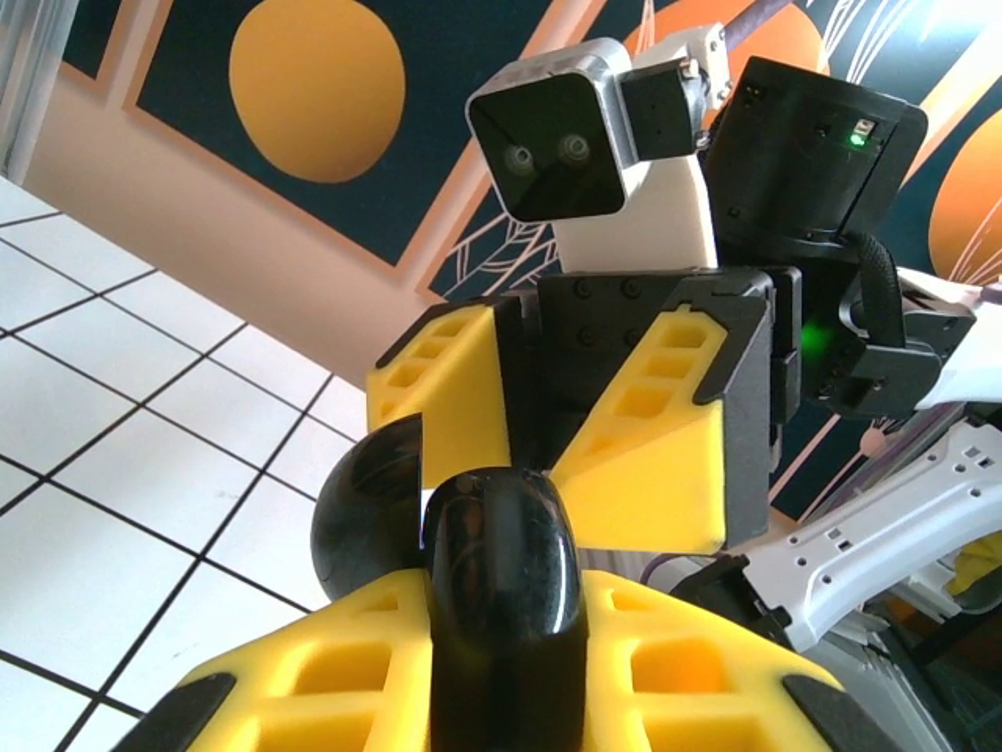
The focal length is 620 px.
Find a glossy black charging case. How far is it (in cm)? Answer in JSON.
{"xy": [501, 578], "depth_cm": 7.1}
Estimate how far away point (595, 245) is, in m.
0.202
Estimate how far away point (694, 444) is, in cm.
12.1
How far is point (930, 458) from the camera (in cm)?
42.2
